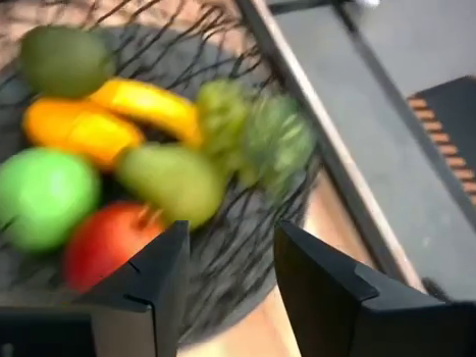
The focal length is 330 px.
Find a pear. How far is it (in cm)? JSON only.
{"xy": [169, 174], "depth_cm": 25.1}
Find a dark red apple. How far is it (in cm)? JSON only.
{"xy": [121, 227], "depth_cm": 23.7}
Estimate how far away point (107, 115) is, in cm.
30.1
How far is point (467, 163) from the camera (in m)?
1.433
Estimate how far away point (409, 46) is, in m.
1.635
